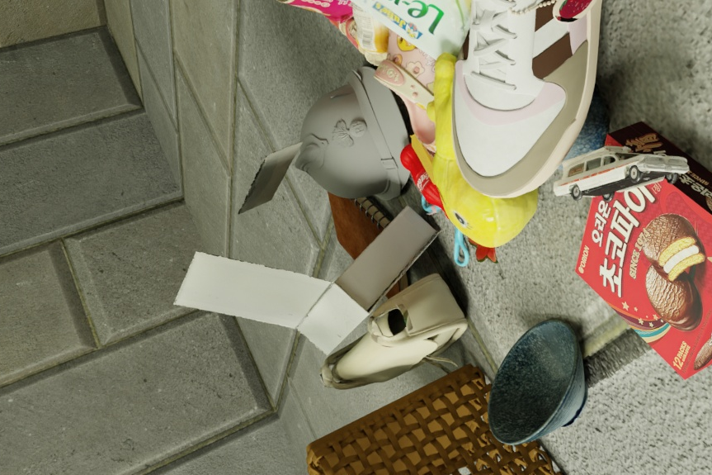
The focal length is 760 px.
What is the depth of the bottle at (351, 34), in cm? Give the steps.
Edges: (331, 17), (376, 66)
Real size ≈ 8.3 cm
Size in pixels = √((376 - 331)² + (66 - 17)²) = 67 px
Depth = focal length · real size / size in pixels = 760 · 8.3 / 67 = 94.1 cm
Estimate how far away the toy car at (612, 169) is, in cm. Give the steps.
Edges: (555, 195), (686, 158)
Real size ≈ 9.9 cm
Size in pixels = √((686 - 555)² + (195 - 158)²) = 136 px
Depth = focal length · real size / size in pixels = 760 · 9.9 / 136 = 55.3 cm
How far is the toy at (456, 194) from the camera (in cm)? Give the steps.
Edges: (436, 61), (531, 218)
Real size ≈ 17.6 cm
Size in pixels = √((531 - 436)² + (218 - 61)²) = 184 px
Depth = focal length · real size / size in pixels = 760 · 17.6 / 184 = 72.7 cm
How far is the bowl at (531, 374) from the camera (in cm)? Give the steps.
Edges: (538, 323), (538, 438)
Real size ≈ 11.8 cm
Size in pixels = 438 - 323 = 115 px
Depth = focal length · real size / size in pixels = 760 · 11.8 / 115 = 78.0 cm
